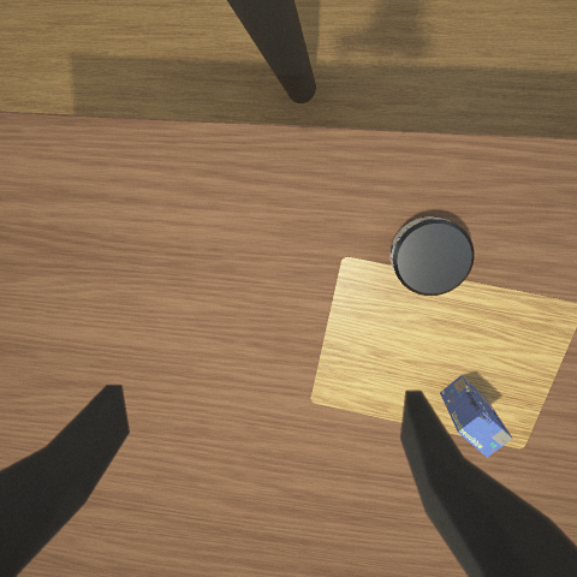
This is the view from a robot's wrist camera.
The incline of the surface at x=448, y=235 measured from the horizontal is 0°.
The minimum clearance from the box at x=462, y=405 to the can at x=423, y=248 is 12.1 centimeters.
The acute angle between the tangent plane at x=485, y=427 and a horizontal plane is 0°.
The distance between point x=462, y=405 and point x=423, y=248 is 18.8 centimeters.
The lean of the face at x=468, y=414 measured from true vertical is 0°.
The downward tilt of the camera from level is 72°.
